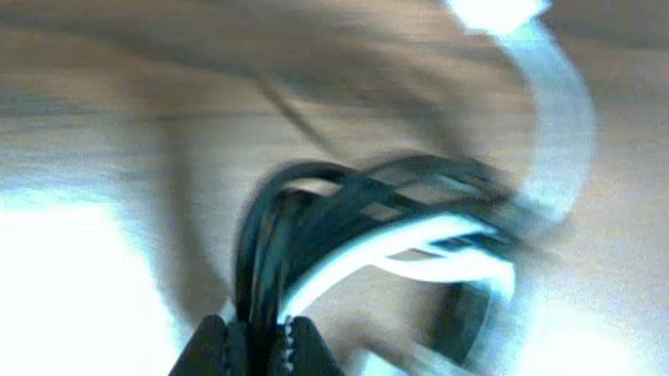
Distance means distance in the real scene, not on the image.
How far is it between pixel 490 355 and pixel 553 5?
0.13 meters

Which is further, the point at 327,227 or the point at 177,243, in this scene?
the point at 177,243

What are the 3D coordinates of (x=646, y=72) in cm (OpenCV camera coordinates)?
(12.1, -4.6, 22.6)

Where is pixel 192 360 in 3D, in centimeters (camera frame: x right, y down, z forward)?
(-2.0, 2.4, 7.5)

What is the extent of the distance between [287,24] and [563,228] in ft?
0.46

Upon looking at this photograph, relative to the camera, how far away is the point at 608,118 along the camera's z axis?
0.728 ft

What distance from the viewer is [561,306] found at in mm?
236

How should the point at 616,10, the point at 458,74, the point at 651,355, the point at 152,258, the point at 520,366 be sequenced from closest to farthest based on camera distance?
the point at 152,258 → the point at 458,74 → the point at 616,10 → the point at 520,366 → the point at 651,355

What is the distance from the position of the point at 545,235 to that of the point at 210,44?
149mm

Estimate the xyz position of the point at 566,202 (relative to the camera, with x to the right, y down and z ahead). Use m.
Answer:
(0.088, 0.005, 0.222)

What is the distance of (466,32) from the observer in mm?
180

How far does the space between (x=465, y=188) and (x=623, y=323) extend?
4.72 inches

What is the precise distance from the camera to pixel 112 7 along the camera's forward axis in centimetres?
12.6

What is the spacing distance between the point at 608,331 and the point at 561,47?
0.427 feet

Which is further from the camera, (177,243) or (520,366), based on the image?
(520,366)

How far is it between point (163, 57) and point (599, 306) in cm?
21.0

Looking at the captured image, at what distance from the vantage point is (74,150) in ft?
0.43

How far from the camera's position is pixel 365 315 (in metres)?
0.19

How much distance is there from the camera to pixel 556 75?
20.4cm

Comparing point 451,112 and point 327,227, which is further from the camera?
point 451,112

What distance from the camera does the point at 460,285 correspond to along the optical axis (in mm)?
199

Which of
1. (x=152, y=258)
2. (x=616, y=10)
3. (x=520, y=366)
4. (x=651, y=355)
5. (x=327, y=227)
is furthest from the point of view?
(x=651, y=355)

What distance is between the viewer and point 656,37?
0.22 meters
